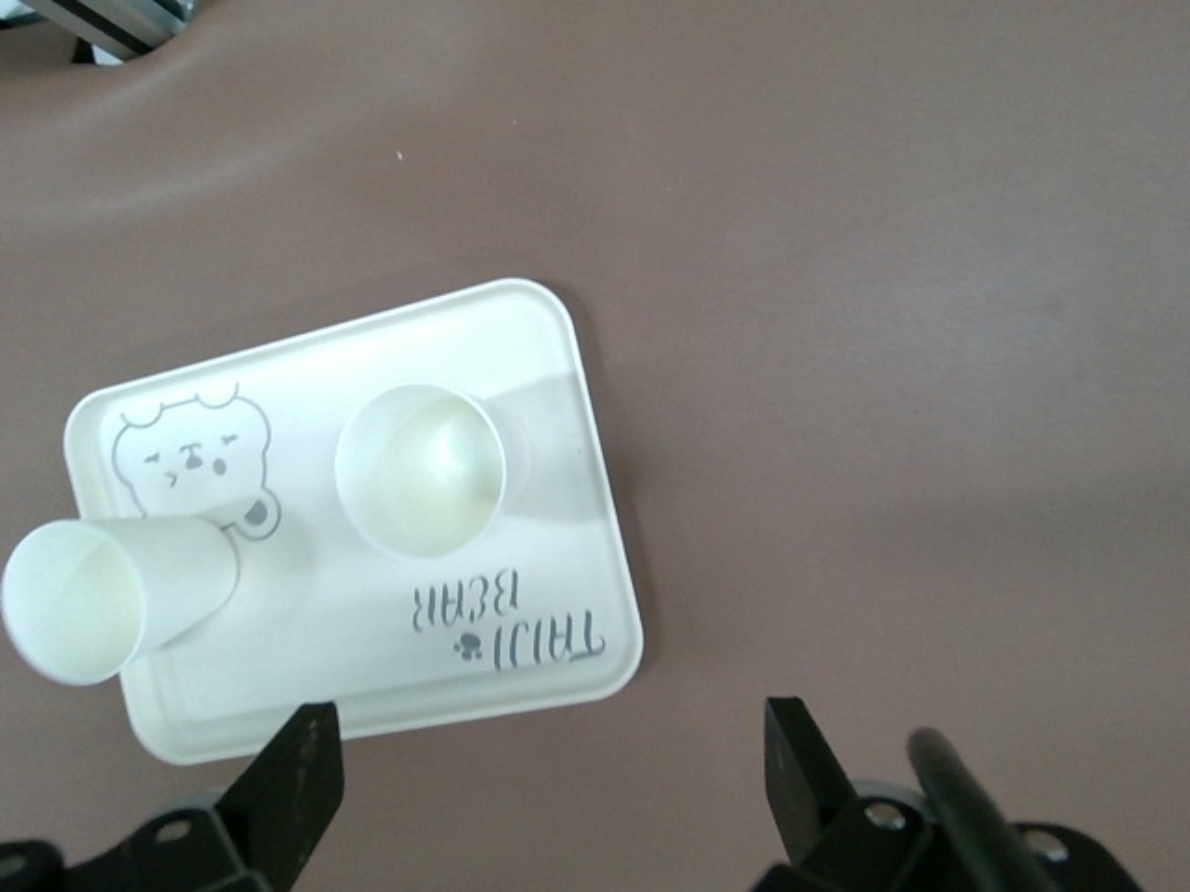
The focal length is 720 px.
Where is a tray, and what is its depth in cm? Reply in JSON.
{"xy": [540, 363], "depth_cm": 37.7}
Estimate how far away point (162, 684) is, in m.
0.421
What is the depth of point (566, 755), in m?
0.390
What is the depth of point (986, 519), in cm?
34.9
